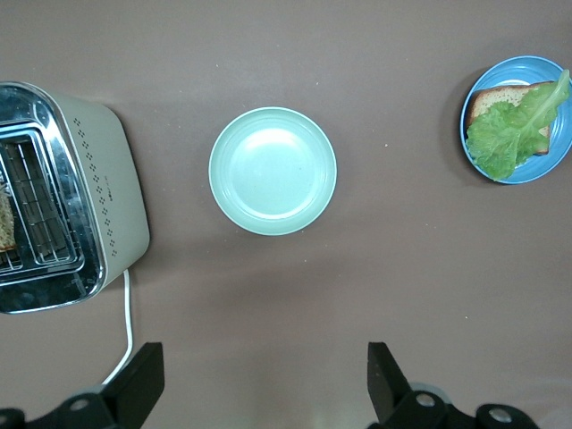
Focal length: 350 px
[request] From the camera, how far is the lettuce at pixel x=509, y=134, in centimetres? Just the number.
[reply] 53.0
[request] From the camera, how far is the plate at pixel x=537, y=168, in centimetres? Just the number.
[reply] 56.9
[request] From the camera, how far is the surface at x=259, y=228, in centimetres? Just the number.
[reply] 56.0
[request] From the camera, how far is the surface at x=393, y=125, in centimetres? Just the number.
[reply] 55.8
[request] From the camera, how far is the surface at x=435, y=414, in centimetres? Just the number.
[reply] 9.7
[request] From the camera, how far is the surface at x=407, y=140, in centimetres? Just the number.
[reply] 56.4
